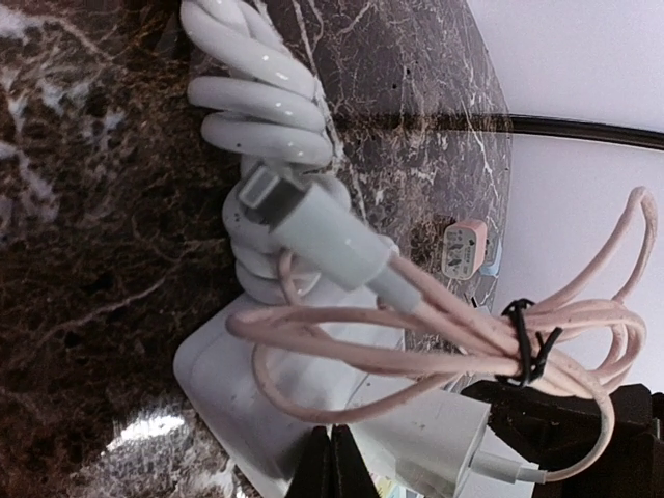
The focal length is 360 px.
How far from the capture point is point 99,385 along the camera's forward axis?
6.9 centimetres

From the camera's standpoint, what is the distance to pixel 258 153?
6.8cm

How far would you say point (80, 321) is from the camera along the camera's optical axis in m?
0.065

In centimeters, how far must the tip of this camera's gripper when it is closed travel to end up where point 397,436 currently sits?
2.0

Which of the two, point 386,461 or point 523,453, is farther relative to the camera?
point 523,453

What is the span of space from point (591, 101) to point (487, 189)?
329 millimetres

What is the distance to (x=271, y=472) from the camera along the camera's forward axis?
0.262 feet

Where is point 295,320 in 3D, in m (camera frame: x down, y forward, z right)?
(0.013, 0.068, -0.005)

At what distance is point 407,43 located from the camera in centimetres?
17.3

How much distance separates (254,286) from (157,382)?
1.48 inches

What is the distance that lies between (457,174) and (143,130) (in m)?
0.261

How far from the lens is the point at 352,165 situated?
0.145 meters

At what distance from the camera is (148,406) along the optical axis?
8.2 centimetres

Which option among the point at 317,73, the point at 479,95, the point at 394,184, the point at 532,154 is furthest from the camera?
the point at 532,154

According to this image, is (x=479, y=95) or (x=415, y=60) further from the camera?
(x=479, y=95)

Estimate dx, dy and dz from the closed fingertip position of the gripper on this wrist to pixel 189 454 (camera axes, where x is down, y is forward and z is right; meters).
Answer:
(0.010, 0.002, -0.045)

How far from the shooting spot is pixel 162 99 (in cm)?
7.3

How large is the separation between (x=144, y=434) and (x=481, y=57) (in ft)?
1.406

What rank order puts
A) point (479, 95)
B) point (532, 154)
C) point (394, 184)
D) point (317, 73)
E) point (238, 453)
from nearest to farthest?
point (238, 453) < point (317, 73) < point (394, 184) < point (479, 95) < point (532, 154)

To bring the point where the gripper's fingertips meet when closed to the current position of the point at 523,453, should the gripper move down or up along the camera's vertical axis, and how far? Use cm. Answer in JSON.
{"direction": "down", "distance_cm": 4.0}

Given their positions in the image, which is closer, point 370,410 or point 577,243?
point 370,410

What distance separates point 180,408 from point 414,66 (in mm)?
202

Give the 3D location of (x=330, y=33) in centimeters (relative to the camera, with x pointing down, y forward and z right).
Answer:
(-8.3, 11.9, 0.3)

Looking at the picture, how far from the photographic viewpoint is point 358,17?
132mm

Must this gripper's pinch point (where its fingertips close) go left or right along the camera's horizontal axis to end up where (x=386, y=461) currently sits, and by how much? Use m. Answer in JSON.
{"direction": "right", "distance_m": 0.018}

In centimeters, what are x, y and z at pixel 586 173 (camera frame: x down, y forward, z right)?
(-15.6, 57.9, 54.0)
